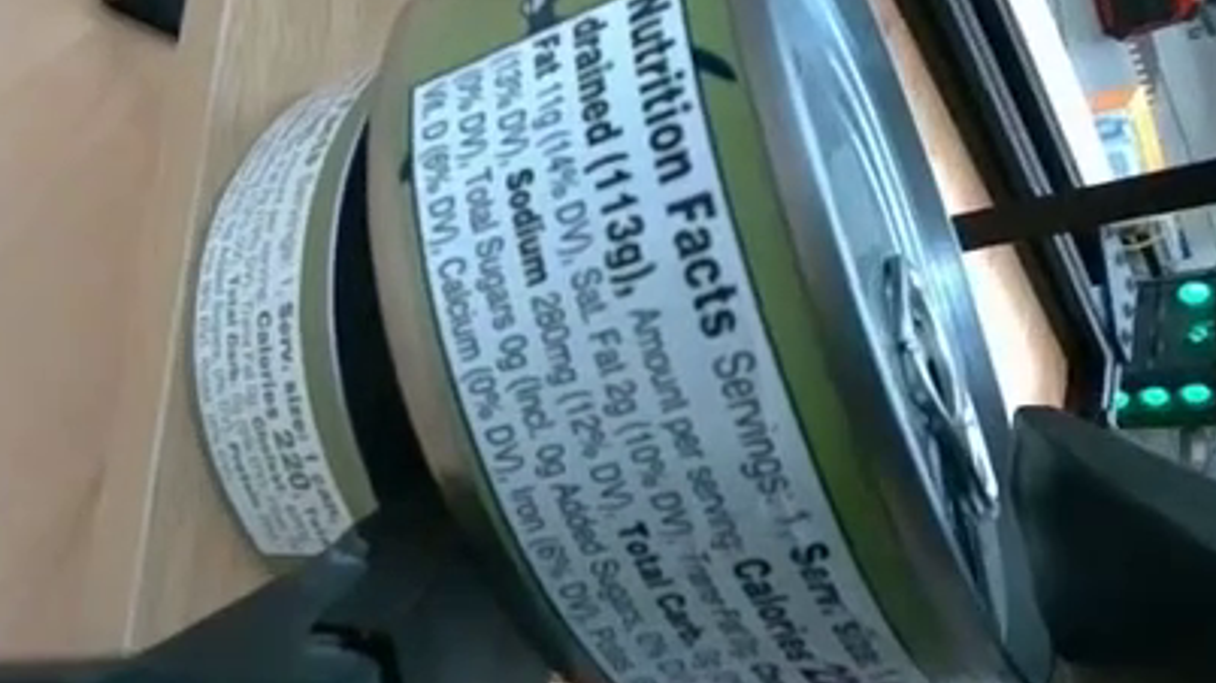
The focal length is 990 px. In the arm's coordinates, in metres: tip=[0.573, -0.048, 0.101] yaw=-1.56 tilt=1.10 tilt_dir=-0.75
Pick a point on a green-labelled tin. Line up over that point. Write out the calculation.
Green-labelled tin: at (697, 382)
Going straight down, the gripper lands at: (278, 519)
Error right in the image: about -0.034 m (measured in the arm's xy plane; from this camera angle, the point appears right of the landing spot)
Error up in the image: about 0.000 m
Image right, in the arm's axes = (cos(yaw), sin(yaw)) = (cos(-1.56), sin(-1.56)) = (0.011, -1.000)
Image up, in the arm's axes = (-sin(yaw), cos(yaw)) = (1.000, 0.011)
Move = error right * image right + error up * image up = -0.034 * (0.011, -1.000) + 0.000 * (1.000, 0.011) = (0.000, 0.034) m
New position = tip + move = (0.573, -0.048) + (0.000, 0.034) = (0.573, -0.014) m
Length of the move = sqrt(0.000^2 + 0.034^2) = 0.034 m
Lined up before moving (within 0.02 m)? 0.034 >= 0.02, so no
